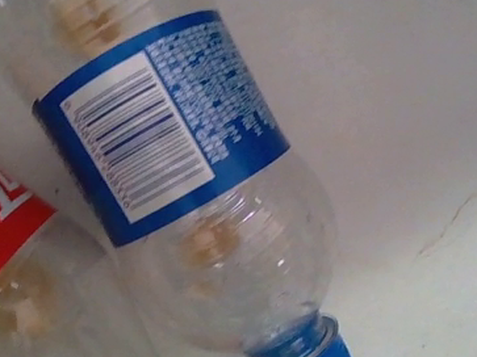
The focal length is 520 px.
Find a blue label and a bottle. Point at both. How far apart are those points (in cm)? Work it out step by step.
Blue label: at (162, 125), depth: about 11.8 cm
Bottle: at (92, 13), depth: about 11.6 cm
Offset across the image: about 3.0 cm
Depth offset = 11.8 - 11.6 = 0.2 cm
Straight-line distance = sqrt(offset across the image^2 + depth offset^2) = sqrt(3.0^2 + 0.2^2) = 3.0 cm
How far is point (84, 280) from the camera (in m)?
0.131
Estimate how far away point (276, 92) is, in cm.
18.8
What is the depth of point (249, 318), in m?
0.138
